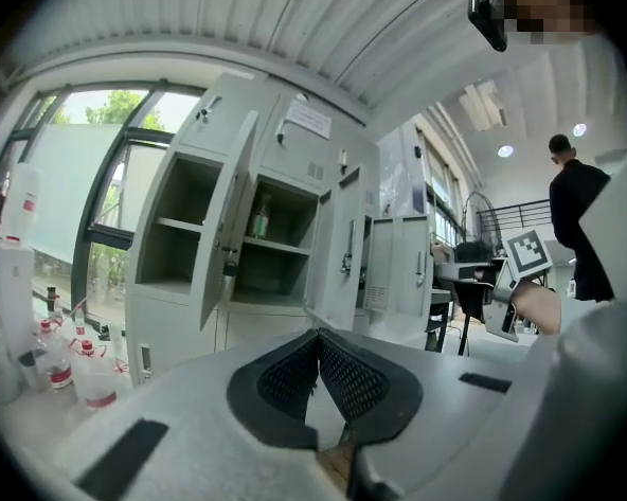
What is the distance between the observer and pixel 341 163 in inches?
25.66

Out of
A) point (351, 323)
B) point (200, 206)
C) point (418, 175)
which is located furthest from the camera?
point (418, 175)

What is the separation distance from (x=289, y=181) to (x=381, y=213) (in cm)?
48.7

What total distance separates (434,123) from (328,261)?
15.498ft

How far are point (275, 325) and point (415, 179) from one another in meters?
2.297

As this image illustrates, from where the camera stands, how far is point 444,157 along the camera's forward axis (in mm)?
3379

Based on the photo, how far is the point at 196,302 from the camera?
19.3cm

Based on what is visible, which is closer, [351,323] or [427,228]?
[351,323]

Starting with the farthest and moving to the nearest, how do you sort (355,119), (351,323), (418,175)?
(418,175) → (355,119) → (351,323)

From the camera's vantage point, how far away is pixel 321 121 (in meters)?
0.620

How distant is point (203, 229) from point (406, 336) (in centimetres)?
95.3

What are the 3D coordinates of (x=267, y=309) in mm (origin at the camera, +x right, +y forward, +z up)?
(-143, 469, -184)

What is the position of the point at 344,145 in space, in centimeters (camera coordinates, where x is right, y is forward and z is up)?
(14.8, 67.3, 49.8)

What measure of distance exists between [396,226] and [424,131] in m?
4.258

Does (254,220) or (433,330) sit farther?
(433,330)

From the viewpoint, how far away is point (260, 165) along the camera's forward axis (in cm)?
48.7

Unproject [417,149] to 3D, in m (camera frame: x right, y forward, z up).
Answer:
(1.541, 1.891, 1.489)

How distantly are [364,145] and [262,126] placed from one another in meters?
0.535

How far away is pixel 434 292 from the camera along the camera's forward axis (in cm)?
105.5

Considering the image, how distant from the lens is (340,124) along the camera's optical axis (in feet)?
2.212

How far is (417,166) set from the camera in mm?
1887

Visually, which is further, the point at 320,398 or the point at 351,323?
the point at 320,398

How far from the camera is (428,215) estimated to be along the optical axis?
0.570 meters
